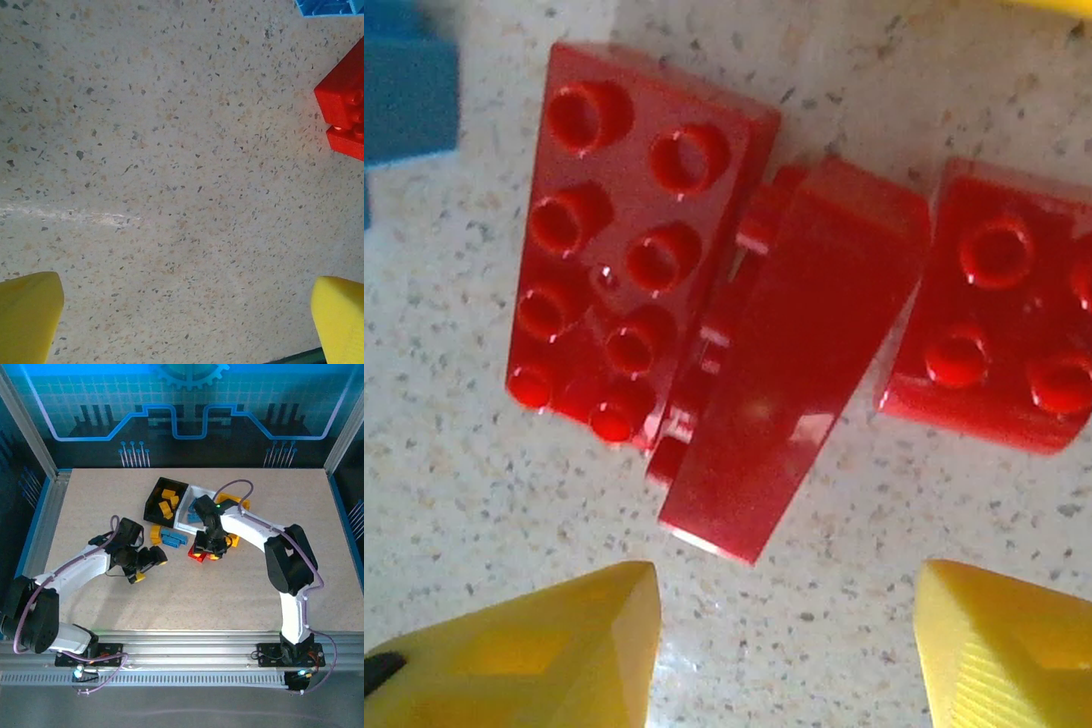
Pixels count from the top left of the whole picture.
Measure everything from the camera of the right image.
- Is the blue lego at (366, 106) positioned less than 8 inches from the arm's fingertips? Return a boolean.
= true
